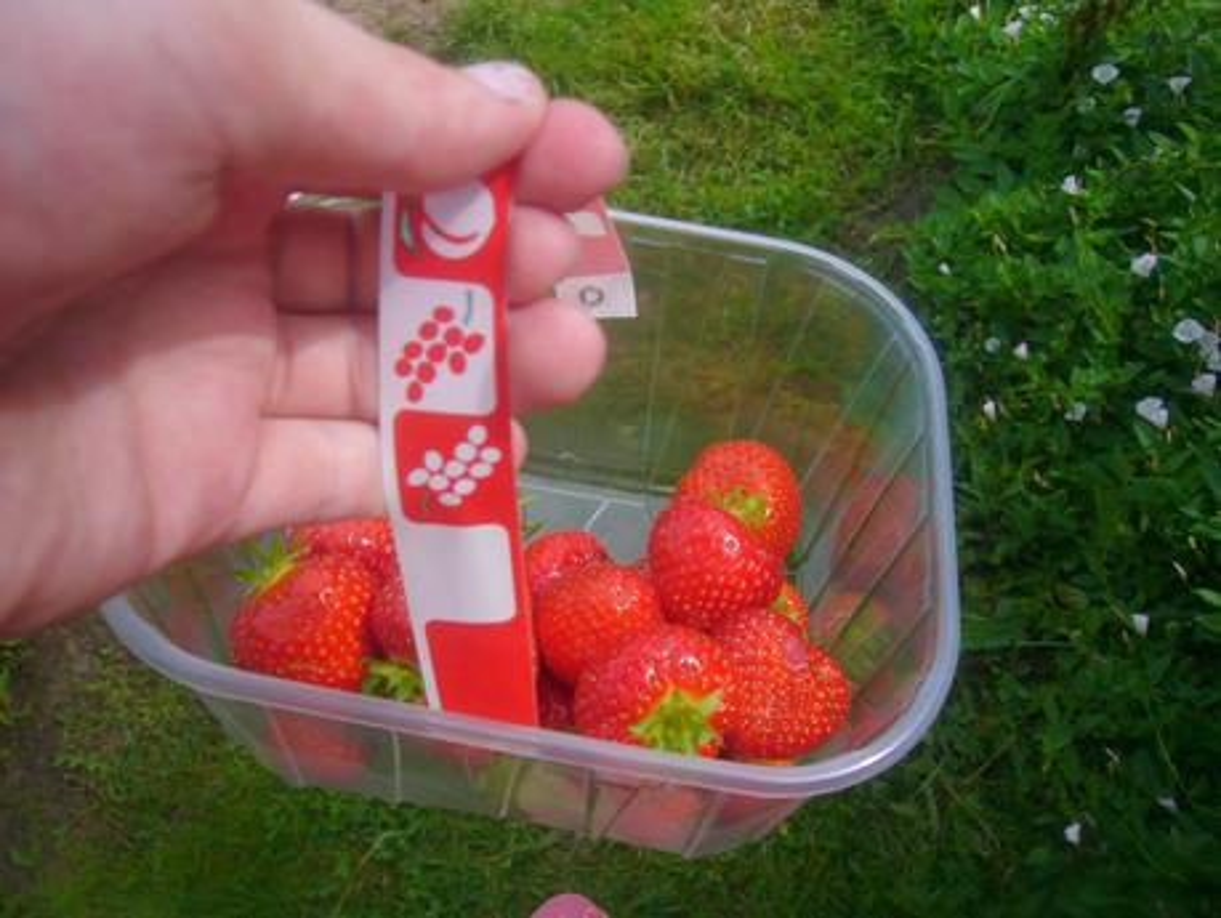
* **the container rim near (621, 754) physical width:** 10.9 centimetres
* **width across the red and white label near (453, 445):** 2.2 centimetres
* **the green strawberry stem near (679, 722) width across:** 1.7 centimetres
* **the ripe red strawberry near (304, 618) width estimate:** 3.0 centimetres
